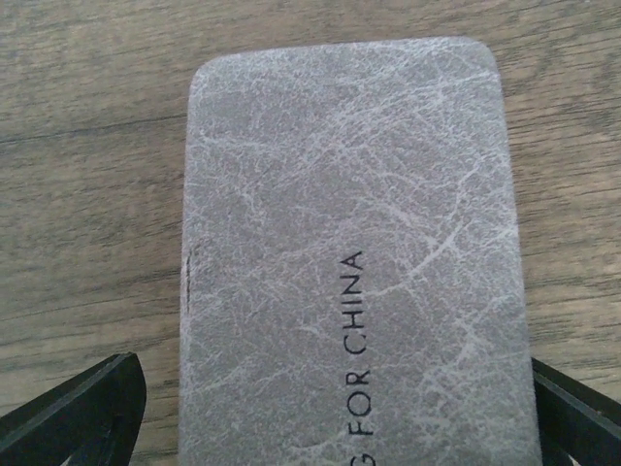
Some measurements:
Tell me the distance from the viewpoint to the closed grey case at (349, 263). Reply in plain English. The distance between the camera and the closed grey case at (349, 263) comes out to 0.07 m.
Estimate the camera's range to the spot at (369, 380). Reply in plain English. In camera coordinates, the spot at (369, 380) has a depth of 0.07 m.
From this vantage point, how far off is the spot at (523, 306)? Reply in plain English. The distance from the camera to the spot at (523, 306) is 0.07 m.
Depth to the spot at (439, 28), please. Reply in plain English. Seen from the camera, the spot at (439, 28) lies at a depth of 0.11 m.
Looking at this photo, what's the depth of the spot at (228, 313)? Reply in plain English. The spot at (228, 313) has a depth from the camera of 0.07 m.
